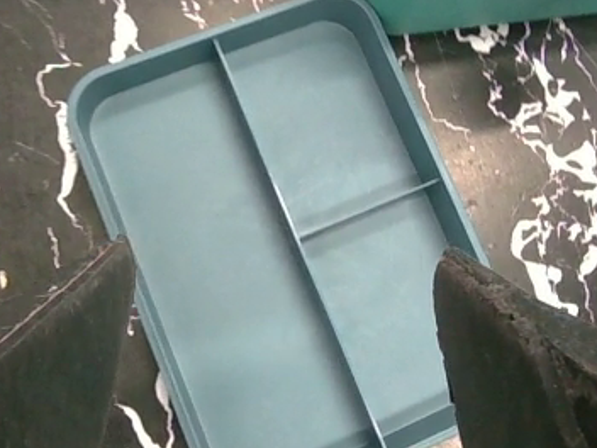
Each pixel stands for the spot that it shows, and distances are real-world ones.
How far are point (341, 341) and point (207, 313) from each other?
6.5cm

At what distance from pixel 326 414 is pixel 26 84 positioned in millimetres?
219

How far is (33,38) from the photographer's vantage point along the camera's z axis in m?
0.328

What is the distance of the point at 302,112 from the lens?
1.107 ft

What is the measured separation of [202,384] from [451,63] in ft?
0.679

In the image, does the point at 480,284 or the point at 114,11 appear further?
the point at 114,11

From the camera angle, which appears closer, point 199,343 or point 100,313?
point 100,313

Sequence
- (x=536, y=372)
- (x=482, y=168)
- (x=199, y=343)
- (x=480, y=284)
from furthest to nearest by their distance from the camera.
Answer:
(x=482, y=168) → (x=199, y=343) → (x=480, y=284) → (x=536, y=372)

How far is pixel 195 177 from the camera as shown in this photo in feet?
1.076

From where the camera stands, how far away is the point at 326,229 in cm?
33.2

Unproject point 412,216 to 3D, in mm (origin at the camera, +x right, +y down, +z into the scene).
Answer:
(57, -4, 337)

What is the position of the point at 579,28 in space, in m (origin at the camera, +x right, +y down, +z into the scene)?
(0.155, -0.108, 0.360)

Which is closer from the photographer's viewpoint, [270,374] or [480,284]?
[480,284]

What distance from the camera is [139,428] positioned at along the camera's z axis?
0.314 m

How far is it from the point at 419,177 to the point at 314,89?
7.0cm

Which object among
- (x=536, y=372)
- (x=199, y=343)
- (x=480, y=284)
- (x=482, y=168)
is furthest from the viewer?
(x=482, y=168)

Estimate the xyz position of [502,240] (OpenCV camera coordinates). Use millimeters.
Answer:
(104, 8, 342)

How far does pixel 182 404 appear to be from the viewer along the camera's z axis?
11.45 inches

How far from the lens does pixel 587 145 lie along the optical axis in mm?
353

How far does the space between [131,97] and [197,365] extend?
0.135 m

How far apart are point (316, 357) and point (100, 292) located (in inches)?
8.23

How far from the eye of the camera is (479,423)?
117 mm

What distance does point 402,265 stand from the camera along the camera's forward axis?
0.334m
